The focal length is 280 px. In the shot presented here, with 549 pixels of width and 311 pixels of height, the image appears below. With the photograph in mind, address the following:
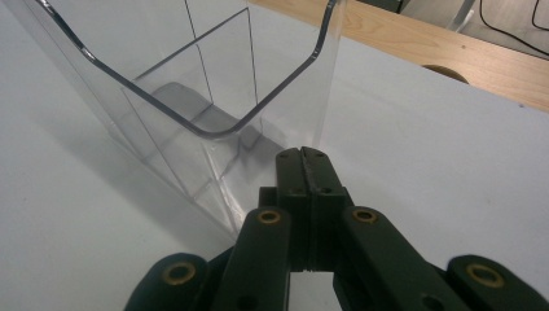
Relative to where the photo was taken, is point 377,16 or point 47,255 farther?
point 377,16

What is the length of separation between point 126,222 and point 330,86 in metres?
0.152

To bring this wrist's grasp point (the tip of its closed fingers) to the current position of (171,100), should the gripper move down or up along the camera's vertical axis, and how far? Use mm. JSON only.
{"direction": "up", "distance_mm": 45}

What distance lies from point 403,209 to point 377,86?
0.310 ft

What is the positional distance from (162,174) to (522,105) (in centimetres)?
23.4

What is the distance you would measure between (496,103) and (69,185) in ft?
0.894

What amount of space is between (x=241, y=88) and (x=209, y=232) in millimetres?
108

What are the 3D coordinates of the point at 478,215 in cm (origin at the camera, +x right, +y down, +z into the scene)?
(10.5, 3.1, 14.4)

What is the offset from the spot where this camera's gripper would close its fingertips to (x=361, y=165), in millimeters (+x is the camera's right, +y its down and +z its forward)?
(42, -1, 50)

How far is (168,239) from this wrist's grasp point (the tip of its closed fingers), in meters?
0.075

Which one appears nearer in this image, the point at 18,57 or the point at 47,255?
the point at 47,255

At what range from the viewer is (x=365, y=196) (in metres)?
0.151

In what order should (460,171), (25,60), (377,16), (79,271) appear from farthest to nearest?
(377,16), (25,60), (460,171), (79,271)

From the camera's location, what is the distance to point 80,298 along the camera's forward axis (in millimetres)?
125

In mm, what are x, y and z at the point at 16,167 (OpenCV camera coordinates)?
(-153, 8, 166)

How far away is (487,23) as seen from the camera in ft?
4.320

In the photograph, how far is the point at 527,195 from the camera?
0.491 feet

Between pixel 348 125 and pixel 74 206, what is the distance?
0.541 ft

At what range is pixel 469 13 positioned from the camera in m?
1.229

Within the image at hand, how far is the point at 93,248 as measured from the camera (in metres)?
0.137

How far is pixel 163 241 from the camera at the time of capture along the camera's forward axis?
139mm

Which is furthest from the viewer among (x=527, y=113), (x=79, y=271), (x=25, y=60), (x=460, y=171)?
(x=25, y=60)

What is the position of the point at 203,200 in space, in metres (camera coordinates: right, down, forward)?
(-0.035, 0.023, 0.142)

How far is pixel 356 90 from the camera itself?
198mm

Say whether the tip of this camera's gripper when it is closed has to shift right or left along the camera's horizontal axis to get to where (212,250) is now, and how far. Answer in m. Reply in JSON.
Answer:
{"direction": "left", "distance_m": 0.037}

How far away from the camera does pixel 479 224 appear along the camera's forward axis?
14.1 cm

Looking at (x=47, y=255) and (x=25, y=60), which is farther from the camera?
(x=25, y=60)
